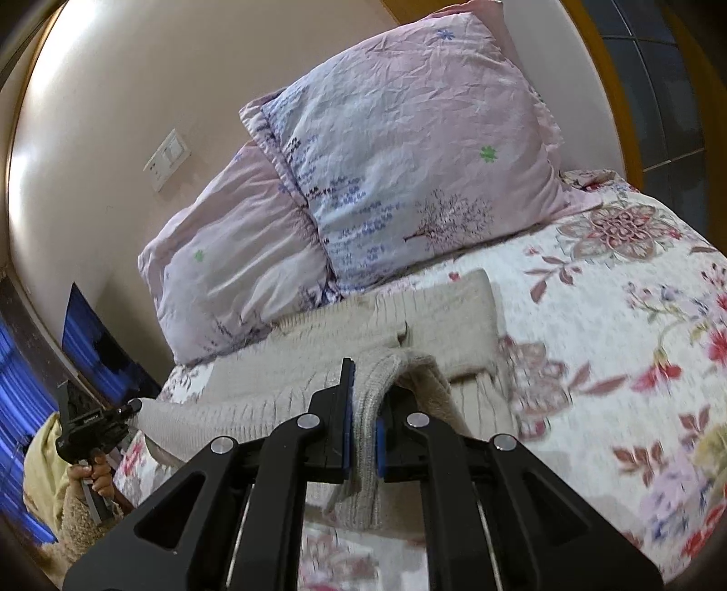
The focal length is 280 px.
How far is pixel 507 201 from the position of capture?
1.090 ft

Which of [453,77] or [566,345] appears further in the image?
[453,77]

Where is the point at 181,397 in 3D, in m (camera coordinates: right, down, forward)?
(-0.418, 0.232, 0.518)

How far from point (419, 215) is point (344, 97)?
211mm

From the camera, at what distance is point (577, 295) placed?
22.7 centimetres

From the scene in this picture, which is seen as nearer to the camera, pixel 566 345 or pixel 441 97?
pixel 566 345

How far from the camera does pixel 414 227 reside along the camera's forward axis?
0.393 meters

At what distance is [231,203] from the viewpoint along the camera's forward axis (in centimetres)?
44.2

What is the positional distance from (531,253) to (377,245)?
0.740 feet

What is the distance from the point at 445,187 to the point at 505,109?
149mm

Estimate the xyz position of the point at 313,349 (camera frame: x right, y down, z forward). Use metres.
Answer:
(-0.071, 0.076, 0.393)

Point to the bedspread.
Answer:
(614, 341)

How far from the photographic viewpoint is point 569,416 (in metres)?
0.150

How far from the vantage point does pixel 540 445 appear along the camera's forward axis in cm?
14.8

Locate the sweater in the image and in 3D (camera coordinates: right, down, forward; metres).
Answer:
(436,314), at (0.083, 0.020, 0.309)

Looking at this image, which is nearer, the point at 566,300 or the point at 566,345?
the point at 566,345

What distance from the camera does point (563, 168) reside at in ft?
1.277

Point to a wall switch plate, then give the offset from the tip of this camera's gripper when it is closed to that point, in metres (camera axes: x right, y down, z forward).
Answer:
[167, 159], offset (-0.471, -0.365, 0.364)

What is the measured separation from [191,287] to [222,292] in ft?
0.266

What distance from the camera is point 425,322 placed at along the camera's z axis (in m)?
0.312
